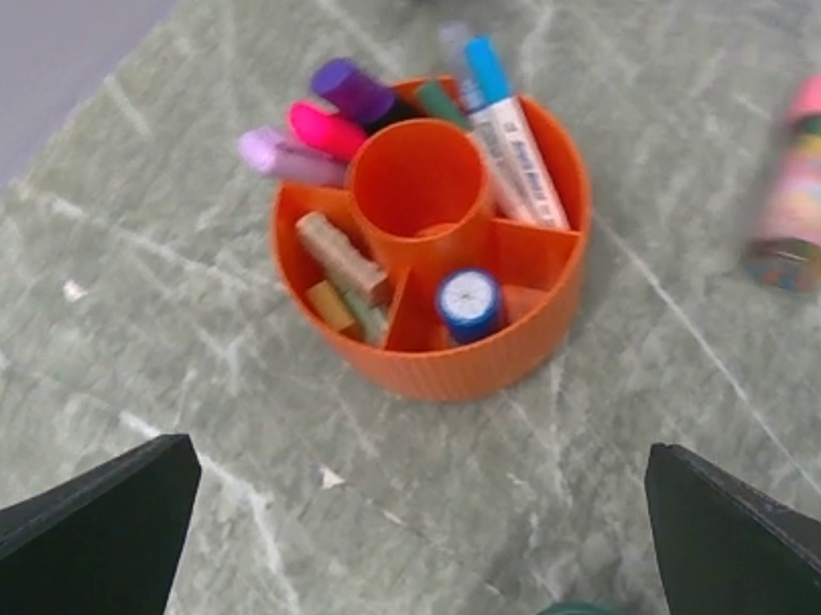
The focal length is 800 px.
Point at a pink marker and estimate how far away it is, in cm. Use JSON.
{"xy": [326, 130], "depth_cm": 36.0}
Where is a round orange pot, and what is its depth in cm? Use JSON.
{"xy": [454, 360], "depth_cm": 35.2}
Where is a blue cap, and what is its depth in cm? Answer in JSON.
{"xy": [490, 72], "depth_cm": 37.3}
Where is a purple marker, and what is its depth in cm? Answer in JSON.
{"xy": [348, 88], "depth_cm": 36.2}
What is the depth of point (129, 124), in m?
0.51
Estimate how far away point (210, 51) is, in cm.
52.3
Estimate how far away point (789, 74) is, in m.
0.49
